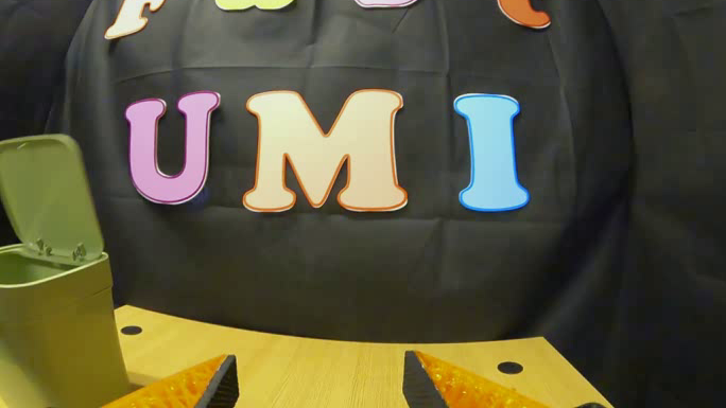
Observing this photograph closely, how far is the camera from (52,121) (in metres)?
0.708

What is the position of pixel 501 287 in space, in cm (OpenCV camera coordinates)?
(34.9, 23.3, 77.4)

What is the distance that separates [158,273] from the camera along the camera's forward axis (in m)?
0.767

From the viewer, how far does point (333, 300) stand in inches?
30.47

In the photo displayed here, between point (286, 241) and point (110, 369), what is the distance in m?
0.501

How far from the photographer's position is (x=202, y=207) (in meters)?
0.761

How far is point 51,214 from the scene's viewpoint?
356 millimetres

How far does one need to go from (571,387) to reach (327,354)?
1.807ft

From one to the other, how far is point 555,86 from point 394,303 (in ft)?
2.565

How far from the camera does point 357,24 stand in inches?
30.78

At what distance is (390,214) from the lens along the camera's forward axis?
0.769 meters

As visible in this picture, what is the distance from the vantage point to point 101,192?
75.1 cm

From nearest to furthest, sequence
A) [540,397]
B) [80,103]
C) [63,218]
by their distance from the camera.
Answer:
[63,218], [540,397], [80,103]

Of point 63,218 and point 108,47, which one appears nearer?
point 63,218

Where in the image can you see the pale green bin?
(38, 334)

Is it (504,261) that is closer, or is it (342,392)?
(342,392)

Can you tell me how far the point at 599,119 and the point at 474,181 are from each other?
1.518 ft

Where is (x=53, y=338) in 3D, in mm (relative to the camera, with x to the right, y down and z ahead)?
(-344, 178, 232)
